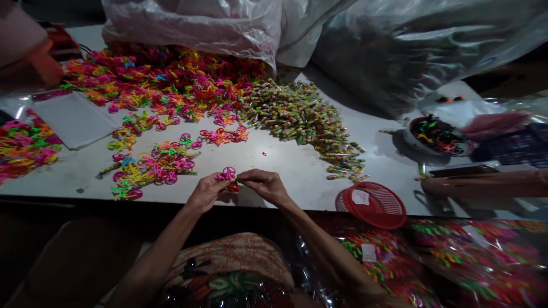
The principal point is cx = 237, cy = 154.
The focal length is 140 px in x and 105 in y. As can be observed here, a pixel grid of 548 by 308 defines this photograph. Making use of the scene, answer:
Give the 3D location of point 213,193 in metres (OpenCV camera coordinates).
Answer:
(-0.047, 0.104, 0.271)

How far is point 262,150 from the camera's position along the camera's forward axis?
0.423m

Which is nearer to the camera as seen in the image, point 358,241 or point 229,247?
point 229,247

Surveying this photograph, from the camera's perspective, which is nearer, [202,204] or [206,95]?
[202,204]

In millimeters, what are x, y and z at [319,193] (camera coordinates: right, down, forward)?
(233, 144, 381)

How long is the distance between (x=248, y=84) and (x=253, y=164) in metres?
0.381

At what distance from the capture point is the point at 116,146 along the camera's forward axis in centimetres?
38.6

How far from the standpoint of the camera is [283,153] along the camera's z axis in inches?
16.75

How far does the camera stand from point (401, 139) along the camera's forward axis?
0.492 metres

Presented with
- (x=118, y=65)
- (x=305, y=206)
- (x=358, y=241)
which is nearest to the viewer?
(x=305, y=206)

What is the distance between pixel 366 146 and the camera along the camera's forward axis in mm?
486

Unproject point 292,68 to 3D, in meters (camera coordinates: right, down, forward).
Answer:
(0.265, -0.546, 0.652)

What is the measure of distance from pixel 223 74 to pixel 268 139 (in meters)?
0.370

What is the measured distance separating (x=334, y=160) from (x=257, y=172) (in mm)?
307

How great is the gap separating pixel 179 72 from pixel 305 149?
1.804 ft

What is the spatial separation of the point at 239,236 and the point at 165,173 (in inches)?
11.09

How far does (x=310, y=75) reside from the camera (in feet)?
2.201

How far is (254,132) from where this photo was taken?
455mm

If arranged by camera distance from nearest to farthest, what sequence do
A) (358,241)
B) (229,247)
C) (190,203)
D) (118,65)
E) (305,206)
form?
1. (190,203)
2. (229,247)
3. (305,206)
4. (358,241)
5. (118,65)

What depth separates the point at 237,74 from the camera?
0.510 m

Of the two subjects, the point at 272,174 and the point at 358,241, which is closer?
the point at 272,174

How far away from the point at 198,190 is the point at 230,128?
0.925 ft

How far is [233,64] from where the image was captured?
50.7 cm
